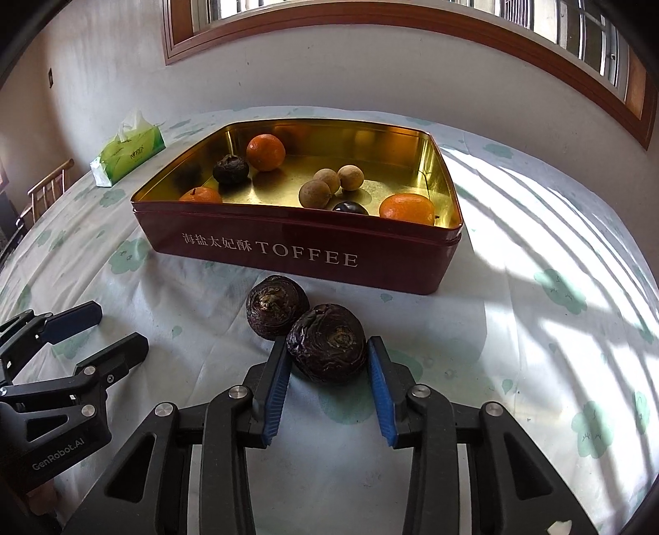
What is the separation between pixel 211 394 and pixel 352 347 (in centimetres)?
7.6

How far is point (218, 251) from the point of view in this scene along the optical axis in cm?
16.0

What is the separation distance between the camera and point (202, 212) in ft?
0.446

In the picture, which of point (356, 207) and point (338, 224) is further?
point (356, 207)

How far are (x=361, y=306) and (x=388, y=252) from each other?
36 millimetres

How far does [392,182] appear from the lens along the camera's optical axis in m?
0.234

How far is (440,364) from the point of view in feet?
0.396

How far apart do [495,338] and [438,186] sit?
4.83 inches

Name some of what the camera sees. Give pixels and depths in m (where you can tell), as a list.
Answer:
- dark wrinkled fruit (231, 168): 0.224 m
- bench (52, 190)
- red toffee tin (312, 254): 0.143 m

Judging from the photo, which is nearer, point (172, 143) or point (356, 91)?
point (172, 143)

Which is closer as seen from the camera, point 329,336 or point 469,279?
point 329,336

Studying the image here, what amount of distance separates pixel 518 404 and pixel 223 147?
14.22 inches

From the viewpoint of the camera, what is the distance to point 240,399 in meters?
0.072

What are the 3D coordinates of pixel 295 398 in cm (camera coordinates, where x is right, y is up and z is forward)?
(-1.6, -5.7, 11.1)

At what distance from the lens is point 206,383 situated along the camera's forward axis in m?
0.114

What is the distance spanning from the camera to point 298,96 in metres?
0.544

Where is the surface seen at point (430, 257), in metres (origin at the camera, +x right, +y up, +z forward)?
(0.054, 0.012, 0.127)

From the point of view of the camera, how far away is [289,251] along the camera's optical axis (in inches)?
5.72
